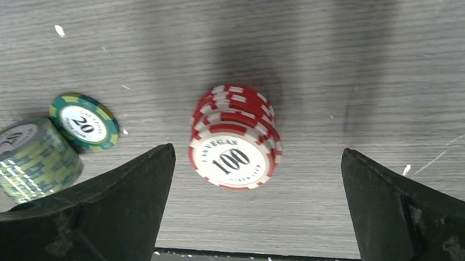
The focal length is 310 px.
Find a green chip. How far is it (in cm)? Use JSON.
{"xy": [84, 120], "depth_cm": 17.2}
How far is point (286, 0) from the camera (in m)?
0.118
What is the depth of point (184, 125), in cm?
16.7
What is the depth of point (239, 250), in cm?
24.3
